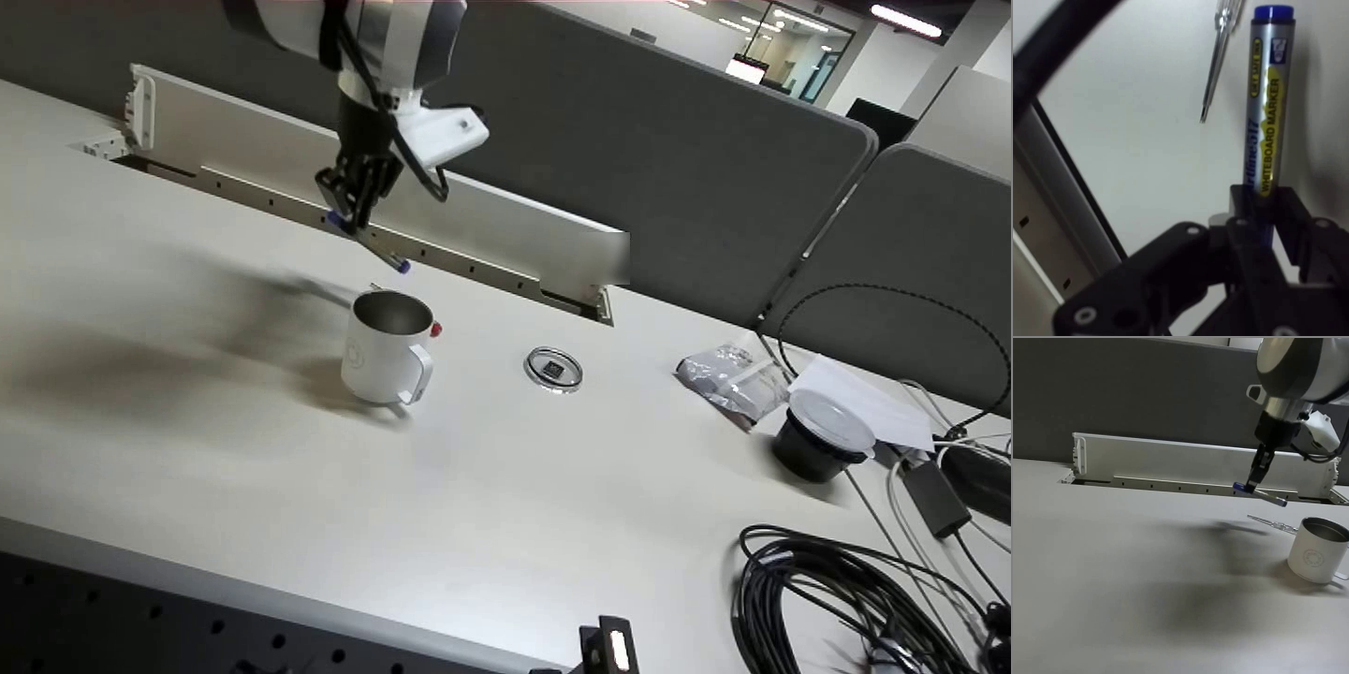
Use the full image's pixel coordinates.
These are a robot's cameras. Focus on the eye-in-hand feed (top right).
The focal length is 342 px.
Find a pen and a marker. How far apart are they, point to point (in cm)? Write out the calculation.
Pen: at (1214, 70), depth ≈ 23.6 cm
Marker: at (1270, 102), depth ≈ 14.8 cm
Gap in the image plane ≈ 4.5 cm
Depth gap = 23.6 - 14.8 = 8.8 cm
Total distance = sqrt(gap in the image plane^2 + depth gap^2) = sqrt(4.5^2 + 8.8^2) = 9.9 cm
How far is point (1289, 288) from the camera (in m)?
0.086
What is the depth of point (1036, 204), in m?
0.430
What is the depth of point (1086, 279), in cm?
48.6
